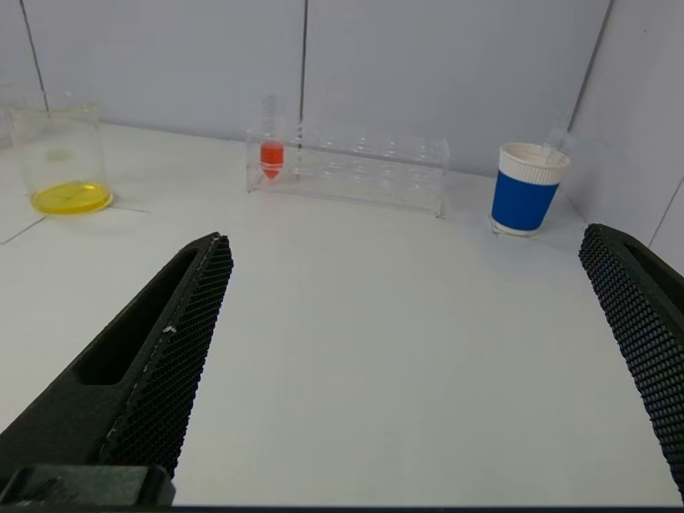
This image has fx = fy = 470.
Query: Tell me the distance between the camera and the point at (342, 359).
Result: Approx. 33.3 centimetres.
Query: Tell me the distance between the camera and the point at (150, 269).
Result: Approx. 41.0 centimetres.
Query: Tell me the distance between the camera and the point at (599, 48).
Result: Approx. 60.7 centimetres.
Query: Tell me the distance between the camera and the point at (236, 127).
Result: Approx. 72.9 centimetres.
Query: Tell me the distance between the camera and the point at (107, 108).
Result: Approx. 73.7 centimetres.
